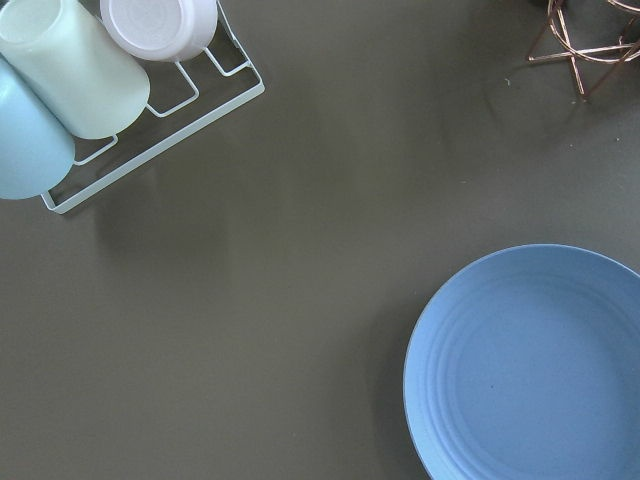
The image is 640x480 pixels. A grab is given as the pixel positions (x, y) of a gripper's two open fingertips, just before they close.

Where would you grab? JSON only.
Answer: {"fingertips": [[172, 130], [188, 143]]}

